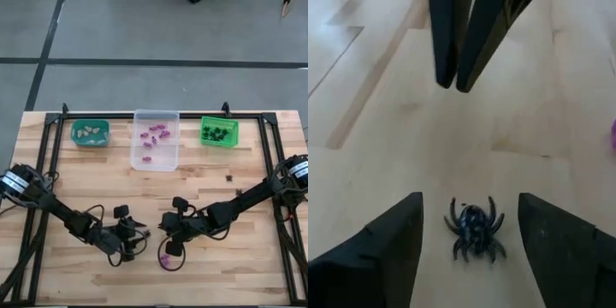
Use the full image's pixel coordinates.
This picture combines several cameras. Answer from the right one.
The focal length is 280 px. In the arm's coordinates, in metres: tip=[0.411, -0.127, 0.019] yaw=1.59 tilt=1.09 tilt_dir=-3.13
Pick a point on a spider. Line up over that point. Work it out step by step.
Spider: at (471, 227)
Where the gripper would land: (468, 230)
Offset right in the picture ≈ 0.001 m
Offset up in the picture ≈ 0.002 m
Picture right, in the arm's axes = (cos(yaw), sin(yaw)) = (cos(1.59), sin(1.59)) = (-0.019, 1.000)
Picture up, in the arm's axes = (-sin(yaw), cos(yaw)) = (-1.000, -0.019)
Move = offset right × picture right + offset up × picture up = 0.001 × (-0.019, 1.000) + 0.002 × (-1.000, -0.019) = (-0.002, 0.001) m
New position = tip + move = (0.411, -0.127) + (-0.002, 0.001) = (0.409, -0.126) m
Distance to move = √((-0.002)² + 0.001²) = 0.002 m
Already lined up (within 0.02 m)? 0.002 < 0.02, so yes
